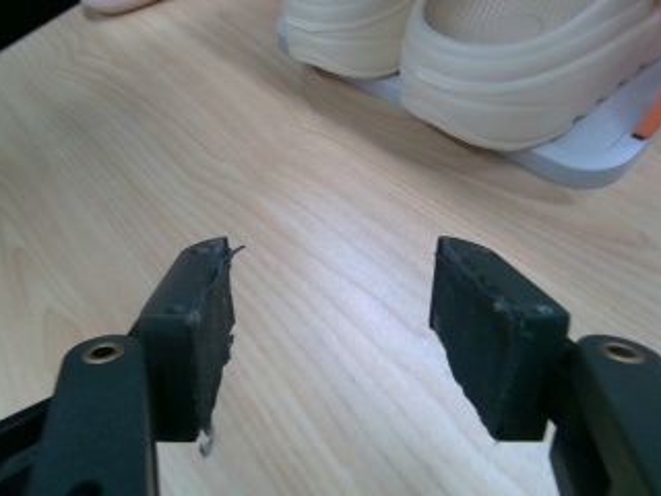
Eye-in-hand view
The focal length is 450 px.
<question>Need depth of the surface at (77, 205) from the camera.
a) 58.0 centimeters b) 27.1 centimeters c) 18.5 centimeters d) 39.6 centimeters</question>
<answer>b</answer>
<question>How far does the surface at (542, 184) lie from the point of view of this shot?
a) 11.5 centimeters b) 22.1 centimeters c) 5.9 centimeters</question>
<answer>b</answer>
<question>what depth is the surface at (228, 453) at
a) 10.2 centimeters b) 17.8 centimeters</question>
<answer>b</answer>
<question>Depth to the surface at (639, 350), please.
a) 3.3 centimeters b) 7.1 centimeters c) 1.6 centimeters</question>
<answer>b</answer>
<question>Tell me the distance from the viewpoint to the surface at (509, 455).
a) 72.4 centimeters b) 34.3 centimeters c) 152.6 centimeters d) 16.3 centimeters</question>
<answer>d</answer>
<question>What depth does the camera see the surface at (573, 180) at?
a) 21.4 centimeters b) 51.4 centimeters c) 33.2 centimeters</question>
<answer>a</answer>
